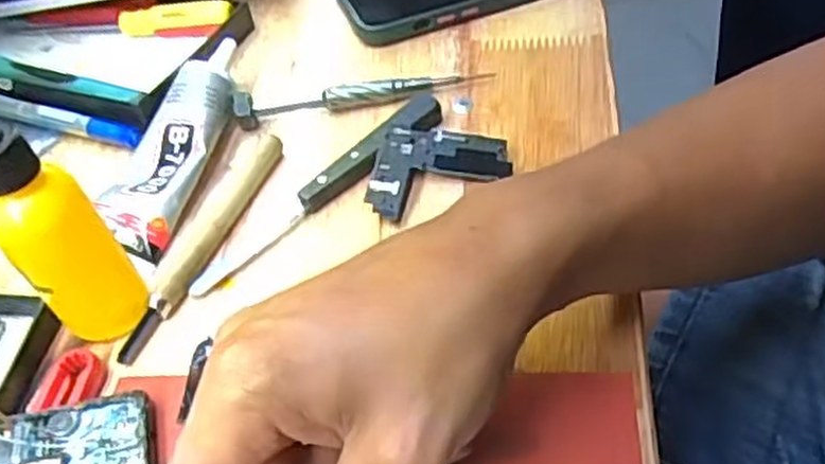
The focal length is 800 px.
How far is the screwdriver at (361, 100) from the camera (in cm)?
38.9
